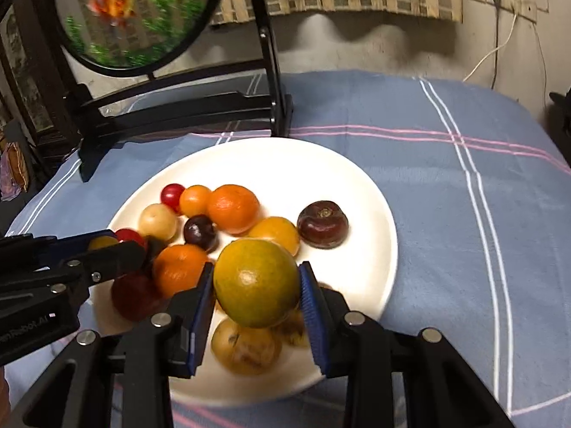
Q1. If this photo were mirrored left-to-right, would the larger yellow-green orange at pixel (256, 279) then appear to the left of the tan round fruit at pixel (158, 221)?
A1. yes

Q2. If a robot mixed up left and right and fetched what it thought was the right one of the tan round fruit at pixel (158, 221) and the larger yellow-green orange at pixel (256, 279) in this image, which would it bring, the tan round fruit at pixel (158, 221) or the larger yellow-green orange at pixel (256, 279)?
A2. the tan round fruit

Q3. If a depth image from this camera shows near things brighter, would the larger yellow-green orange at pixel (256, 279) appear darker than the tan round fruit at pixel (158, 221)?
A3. no

